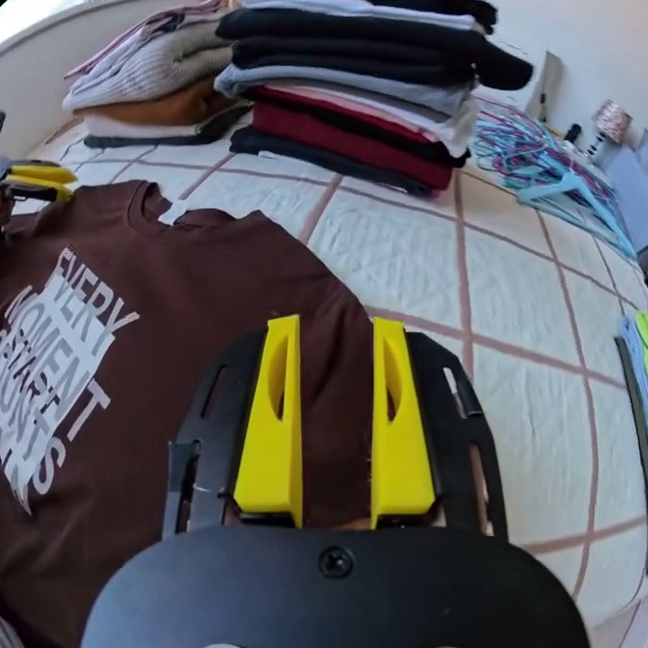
**Which is nearer in depth, the point at (532,540) or the point at (543,228)?**
the point at (532,540)

**Check whether the distance from the camera to the point at (392,279) is below 50 cm. Answer yes or no.**
yes

**Range to the point at (330,551)? No need to be exact.**
4 cm

**what depth is the point at (420,160) at
No need to be exact.**
31 cm

**Tell me the distance from the viewpoint to the point at (163,401). No need to be exact.**
18 cm

